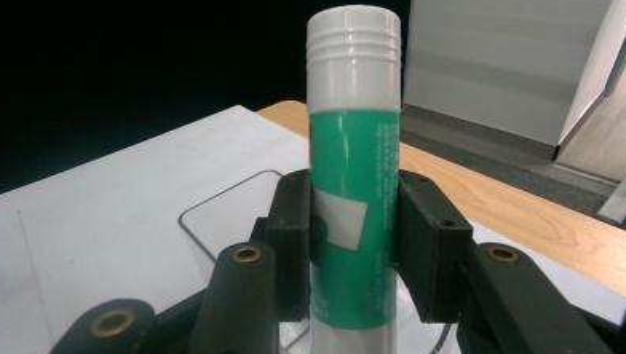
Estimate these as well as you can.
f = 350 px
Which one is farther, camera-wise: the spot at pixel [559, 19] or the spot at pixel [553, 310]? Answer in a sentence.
It would be the spot at pixel [559, 19].

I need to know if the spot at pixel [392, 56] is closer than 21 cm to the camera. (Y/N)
Y

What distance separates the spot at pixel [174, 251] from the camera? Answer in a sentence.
I'd estimate 29.9 cm.

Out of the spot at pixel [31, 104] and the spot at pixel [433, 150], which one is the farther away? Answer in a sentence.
The spot at pixel [433, 150] sits farther back.

